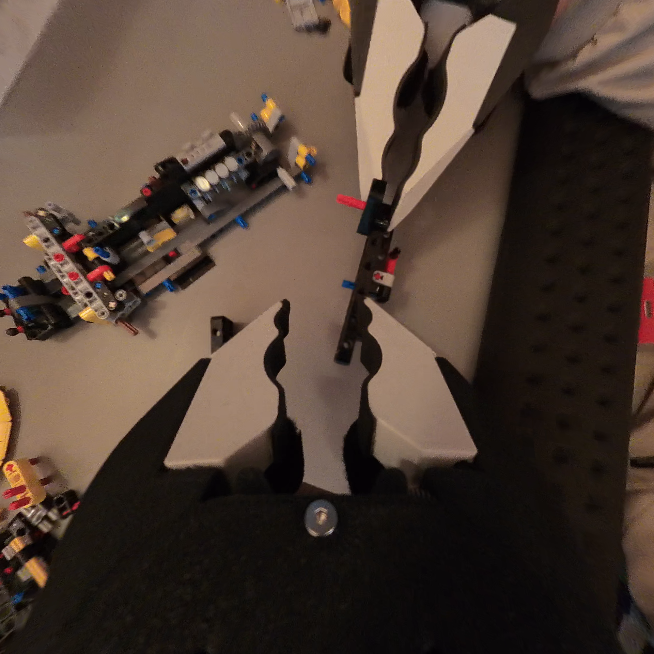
Operator: depth of the grey bench located at (141, 88) relative to the point at (504, 389), how much more
Report lengths in cm. Use a full sentence.
Robot: The distance from the camera to the grey bench located at (141, 88) minus the distance to the point at (504, 389) comes out to 6.2 centimetres.
Operator: How far is it from the point at (8, 322) over to the grey bench located at (141, 88), in cm? Use a full sentence.
Robot: The distance separating the point at (8, 322) and the grey bench located at (141, 88) is roughly 22.1 centimetres.
Operator: How do the point at (501, 479) and the small black brick located at (220, 332) compare, which is closer to the camera? Use a full sentence.
Robot: Of the point at (501, 479) and the small black brick located at (220, 332), the one in front from the camera's view is the point at (501, 479).
Operator: 32 centimetres — is the point at (10, 591) closer than that to the camera?
Robot: yes
Operator: I'm wondering how far the small black brick located at (220, 332) is from the point at (75, 140). Report lengths in cm. Use a full sentence.
Robot: The distance from the point at (75, 140) to the small black brick located at (220, 332) is 22.0 centimetres.
Operator: Which of these is closer to the viewer: the point at (68, 387) or the point at (75, 140)? Use a full sentence.
Robot: Between the point at (68, 387) and the point at (75, 140), the one more in the foreground is the point at (68, 387).
Operator: What is the depth value of the point at (8, 322), in cm? Use a full sentence.
Robot: The z-distance from the camera to the point at (8, 322) is 20.2 centimetres.
Operator: Say the depth of the point at (318, 184). Report lengths in cm. Use a full sentence.
Robot: The point at (318, 184) lies at roughly 22.6 centimetres from the camera.
